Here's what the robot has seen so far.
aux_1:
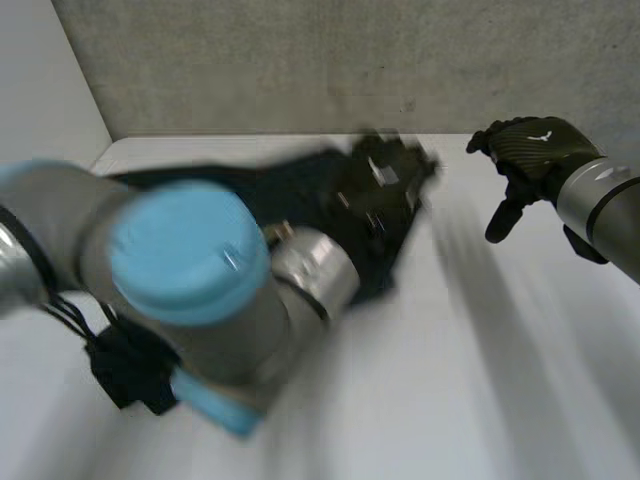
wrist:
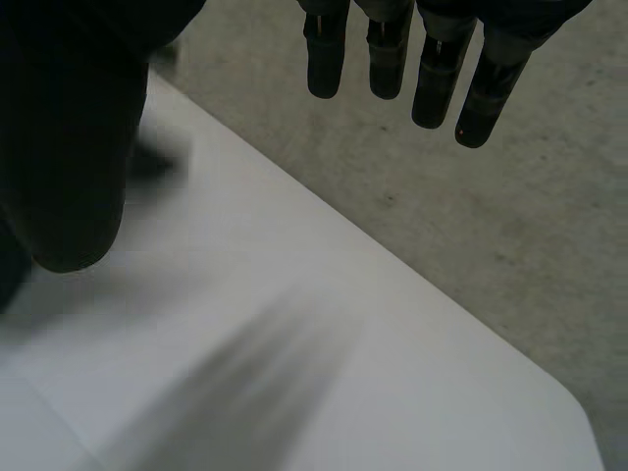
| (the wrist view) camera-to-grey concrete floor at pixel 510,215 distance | 59.4 centimetres |
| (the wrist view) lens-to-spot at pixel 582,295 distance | 57.9 centimetres |
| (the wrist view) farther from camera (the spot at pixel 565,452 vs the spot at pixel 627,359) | the spot at pixel 627,359 |
